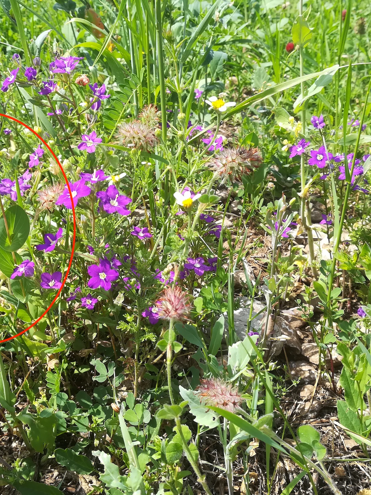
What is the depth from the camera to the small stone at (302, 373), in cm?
38.5
